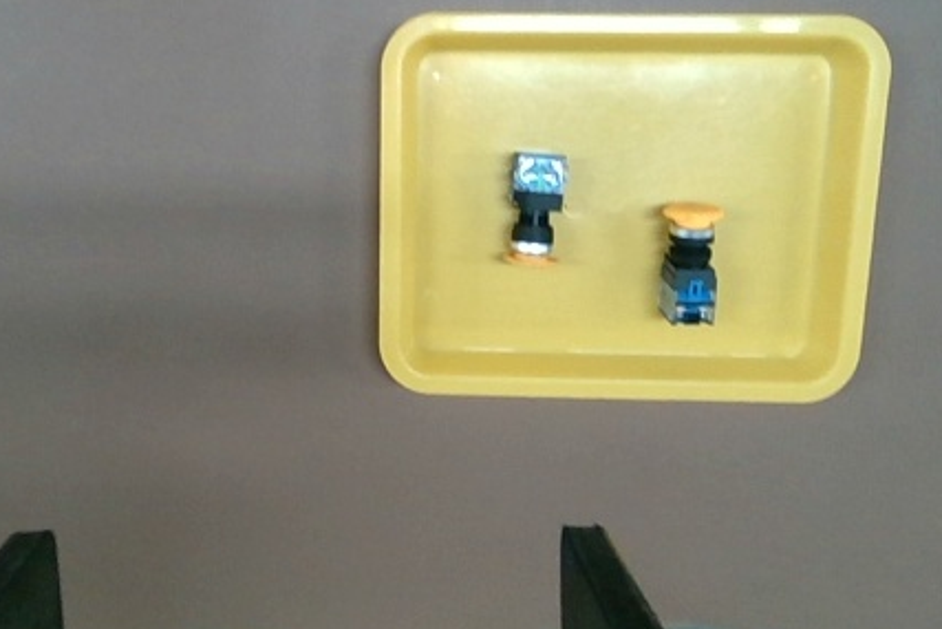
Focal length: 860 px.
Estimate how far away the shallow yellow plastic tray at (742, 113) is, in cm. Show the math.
Real span ≈ 33.3 cm
Edges: (383, 203), (875, 209)
Span in pixels = √((875 − 383)² + (209 − 203)²) = 492 px
Distance = focal length × real span ÷ span in pixels = 860 × 33.3 ÷ 492 = 58.2 cm
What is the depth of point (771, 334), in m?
0.616
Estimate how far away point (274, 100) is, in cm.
60.9
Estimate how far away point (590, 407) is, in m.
0.633
